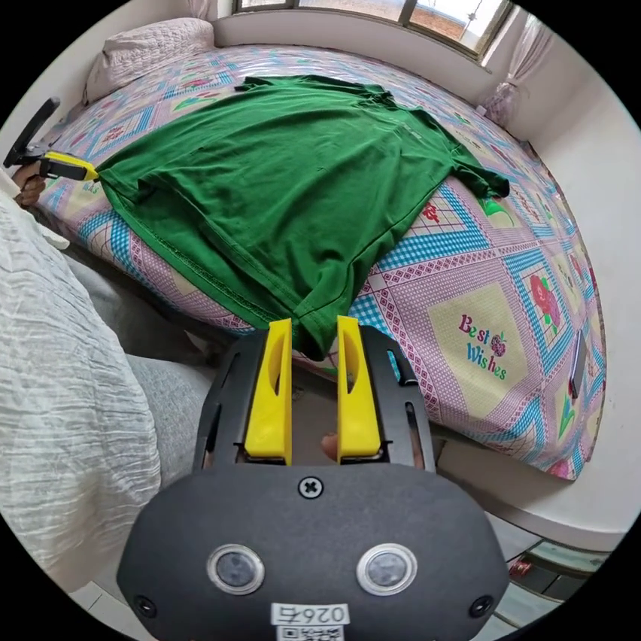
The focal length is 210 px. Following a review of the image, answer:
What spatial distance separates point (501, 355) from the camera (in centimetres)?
27.9

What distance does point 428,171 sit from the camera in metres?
0.338

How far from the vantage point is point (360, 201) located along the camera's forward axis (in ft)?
0.928

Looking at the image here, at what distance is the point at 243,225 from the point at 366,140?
0.316 metres

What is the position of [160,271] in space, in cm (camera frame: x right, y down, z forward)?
(-21.5, -6.7, 23.5)

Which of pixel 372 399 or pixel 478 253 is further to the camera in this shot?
pixel 478 253

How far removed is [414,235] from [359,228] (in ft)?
0.296

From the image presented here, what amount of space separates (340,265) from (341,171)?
17.5 cm

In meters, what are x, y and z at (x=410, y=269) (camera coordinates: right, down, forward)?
(0.124, -0.071, 0.275)

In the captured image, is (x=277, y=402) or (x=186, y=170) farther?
(x=186, y=170)

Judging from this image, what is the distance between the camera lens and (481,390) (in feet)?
0.851

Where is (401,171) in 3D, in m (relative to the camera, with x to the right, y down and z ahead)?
(0.150, -0.276, 0.321)

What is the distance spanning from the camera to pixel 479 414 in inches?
9.85

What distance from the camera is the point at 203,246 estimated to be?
9.44 inches

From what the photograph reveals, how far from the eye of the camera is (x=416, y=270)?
0.276m

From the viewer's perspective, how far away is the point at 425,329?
267 mm

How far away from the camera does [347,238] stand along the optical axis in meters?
0.264

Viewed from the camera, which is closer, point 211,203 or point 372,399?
point 372,399

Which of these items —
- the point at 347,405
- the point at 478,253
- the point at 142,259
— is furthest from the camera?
the point at 478,253

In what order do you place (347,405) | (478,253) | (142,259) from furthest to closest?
(478,253), (142,259), (347,405)

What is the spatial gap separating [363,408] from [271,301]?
0.623ft

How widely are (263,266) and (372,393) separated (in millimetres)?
211

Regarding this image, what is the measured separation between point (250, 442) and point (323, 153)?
1.333 ft
